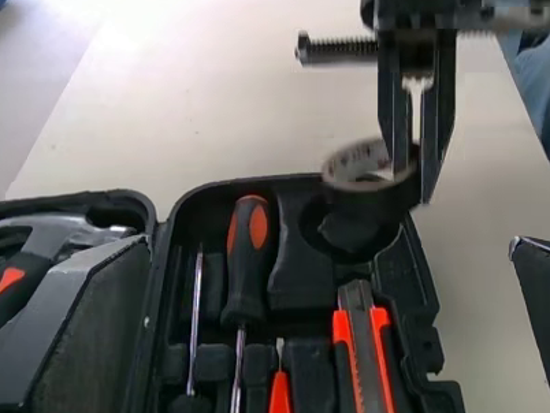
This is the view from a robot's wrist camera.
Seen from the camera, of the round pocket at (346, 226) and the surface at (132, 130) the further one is the surface at (132, 130).
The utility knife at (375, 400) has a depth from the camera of 22.8 cm.
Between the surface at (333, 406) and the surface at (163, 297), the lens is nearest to the surface at (333, 406).
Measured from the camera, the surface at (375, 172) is 29.9 cm away.
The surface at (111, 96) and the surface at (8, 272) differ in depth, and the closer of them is the surface at (8, 272).
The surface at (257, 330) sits 27.3 cm from the camera.
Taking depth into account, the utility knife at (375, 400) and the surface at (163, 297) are 11.9 cm apart.
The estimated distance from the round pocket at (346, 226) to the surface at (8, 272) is 19.3 cm.
